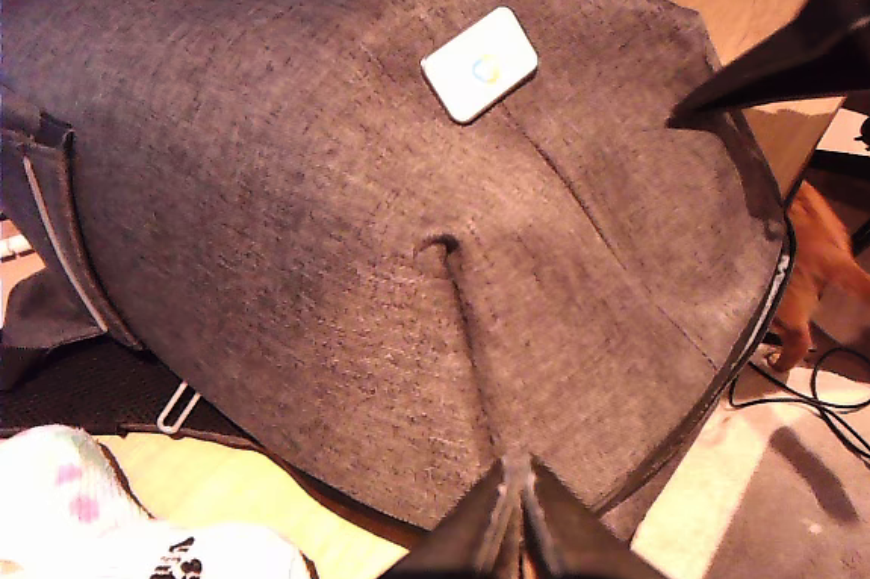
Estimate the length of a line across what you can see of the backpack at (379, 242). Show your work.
True size ≈ 33.3 cm
Edges: (85, 242), (778, 242)
Size in the image = 778 - 85 = 693 px
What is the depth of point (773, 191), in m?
0.342
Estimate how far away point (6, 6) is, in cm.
34.7
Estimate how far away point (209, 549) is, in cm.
28.5
